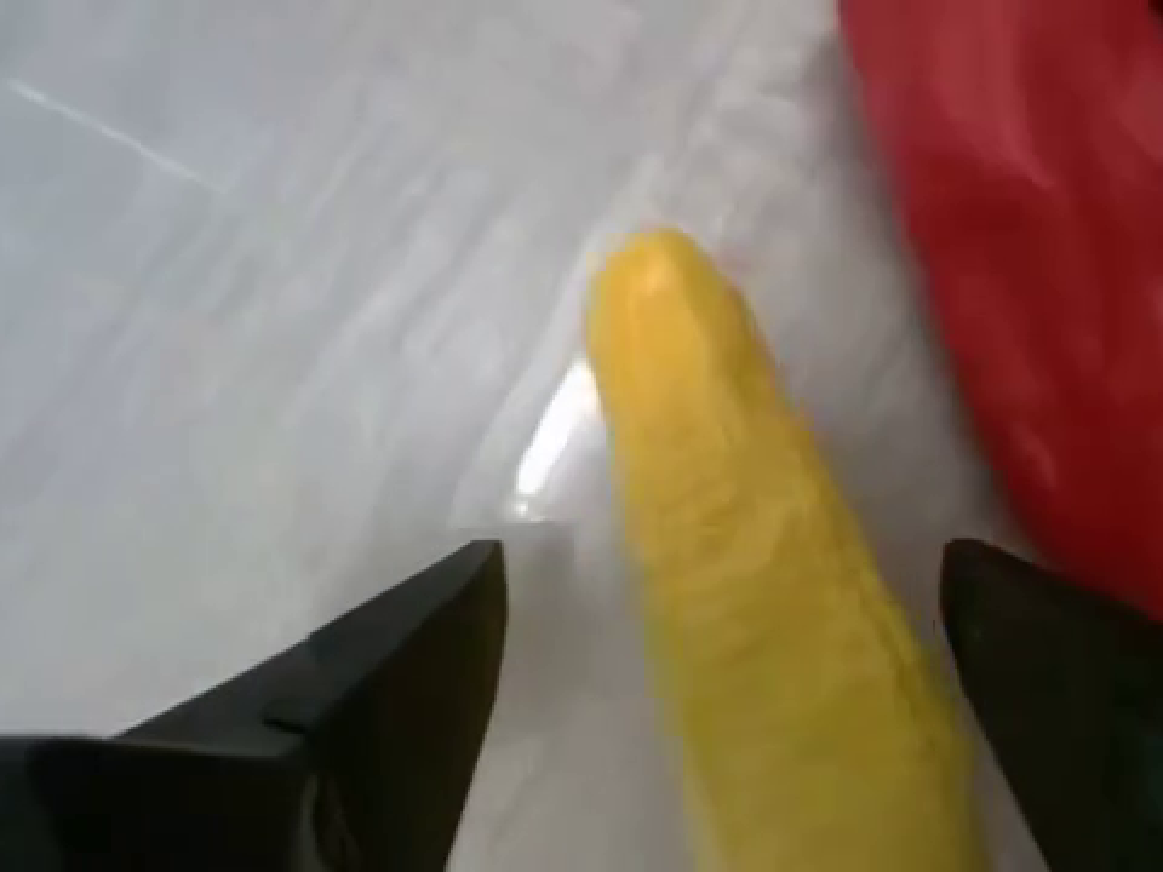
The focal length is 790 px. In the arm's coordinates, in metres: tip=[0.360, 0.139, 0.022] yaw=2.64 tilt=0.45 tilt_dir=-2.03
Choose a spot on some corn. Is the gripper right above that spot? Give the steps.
Corn: at (766, 604)
Going straight down, the gripper lands at: (722, 576)
Gap right in the image ~ 0.006 m
Gap up in the image ~ -0.003 m
Image right, in the arm's axes = (cos(yaw), sin(yaw)) = (cos(2.64), sin(2.64)) = (-0.877, 0.481)
Image up, in the arm's axes = (-sin(yaw), cos(yaw)) = (-0.481, -0.877)
Move = gap right * image right + gap up * image up = 0.006 * (-0.877, 0.481) + (-0.003) * (-0.481, -0.877) = (-0.004, 0.006) m
Target = tip + move = (0.360, 0.139) + (-0.004, 0.006) = (0.356, 0.145) m
Length of the move = sqrt((-0.004)**2 + 0.006**2) = 0.007 m
Lined up (within 0.02 m)? 0.007 < 0.02, so yes
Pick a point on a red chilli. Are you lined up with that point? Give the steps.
Red chilli: at (1081, 316)
Going straight down, the gripper lands at: (722, 576)
Gap right in the image ~ 0.051 m
Gap up in the image ~ 0.038 m
Image right, in the arm's axes = (cos(yaw), sin(yaw)) = (cos(2.64), sin(2.64)) = (-0.877, 0.481)
Image up, in the arm's axes = (-sin(yaw), cos(yaw)) = (-0.481, -0.877)
Move = gap right * image right + gap up * image up = 0.051 * (-0.877, 0.481) + 0.038 * (-0.481, -0.877) = (-0.063, -0.009) m
Target = tip + move = (0.360, 0.139) + (-0.063, -0.009) = (0.297, 0.130) m
Length of the move = sqrt((-0.063)**2 + (-0.009)**2) = 0.064 m
Lined up (within 0.02 m)? 0.064 >= 0.02, so no
